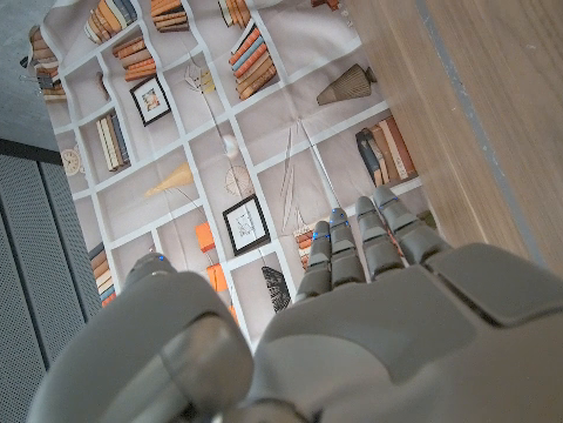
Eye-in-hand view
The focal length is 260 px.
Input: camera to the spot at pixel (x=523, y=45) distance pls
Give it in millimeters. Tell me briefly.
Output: From the viewpoint of this photo, the spot at pixel (x=523, y=45) is 180 millimeters away.
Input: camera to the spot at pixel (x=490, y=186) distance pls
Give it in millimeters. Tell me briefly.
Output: From the viewpoint of this photo, the spot at pixel (x=490, y=186) is 286 millimeters away.
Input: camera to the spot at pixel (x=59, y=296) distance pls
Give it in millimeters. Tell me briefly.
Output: From the viewpoint of this photo, the spot at pixel (x=59, y=296) is 1305 millimeters away.
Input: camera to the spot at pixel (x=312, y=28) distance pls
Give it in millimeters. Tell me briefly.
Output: From the viewpoint of this photo, the spot at pixel (x=312, y=28) is 609 millimeters away.
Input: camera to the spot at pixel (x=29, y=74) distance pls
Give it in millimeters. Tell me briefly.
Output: From the viewpoint of this photo, the spot at pixel (x=29, y=74) is 894 millimeters away.
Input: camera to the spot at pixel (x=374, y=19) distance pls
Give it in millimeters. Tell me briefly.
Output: From the viewpoint of this photo, the spot at pixel (x=374, y=19) is 444 millimeters away.
